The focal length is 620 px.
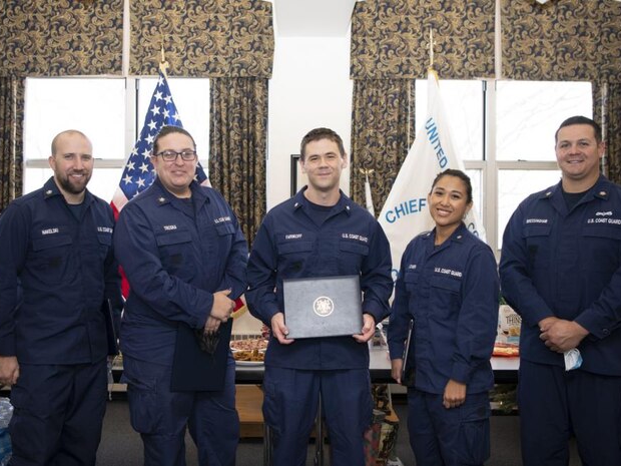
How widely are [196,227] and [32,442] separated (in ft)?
3.55

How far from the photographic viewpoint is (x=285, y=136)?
212 inches

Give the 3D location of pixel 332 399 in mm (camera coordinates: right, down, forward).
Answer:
(81, 624, 2337)

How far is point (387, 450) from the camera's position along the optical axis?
11.2 feet

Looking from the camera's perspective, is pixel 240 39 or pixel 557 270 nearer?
pixel 557 270

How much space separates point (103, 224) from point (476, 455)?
178 cm

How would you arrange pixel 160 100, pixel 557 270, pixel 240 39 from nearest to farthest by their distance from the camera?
pixel 557 270 < pixel 160 100 < pixel 240 39

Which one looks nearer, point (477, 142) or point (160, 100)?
point (160, 100)

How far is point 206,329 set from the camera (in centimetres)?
239

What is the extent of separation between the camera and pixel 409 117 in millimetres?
5275

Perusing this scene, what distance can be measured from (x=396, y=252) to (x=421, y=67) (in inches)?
75.9

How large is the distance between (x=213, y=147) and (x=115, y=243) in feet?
9.65

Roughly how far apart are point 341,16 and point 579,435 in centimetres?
353

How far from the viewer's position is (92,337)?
260cm

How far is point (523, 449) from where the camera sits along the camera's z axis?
8.10ft

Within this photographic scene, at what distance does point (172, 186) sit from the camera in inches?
98.5

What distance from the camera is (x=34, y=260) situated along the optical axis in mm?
2576

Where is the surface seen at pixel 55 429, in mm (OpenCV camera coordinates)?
(-1035, 797, 2542)

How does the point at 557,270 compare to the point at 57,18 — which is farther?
the point at 57,18

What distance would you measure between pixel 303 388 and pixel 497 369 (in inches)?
41.3

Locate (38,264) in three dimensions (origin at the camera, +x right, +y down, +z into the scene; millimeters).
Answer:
(-1118, 128, 2576)

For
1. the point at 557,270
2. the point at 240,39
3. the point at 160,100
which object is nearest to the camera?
the point at 557,270

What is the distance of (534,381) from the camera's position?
2.45m
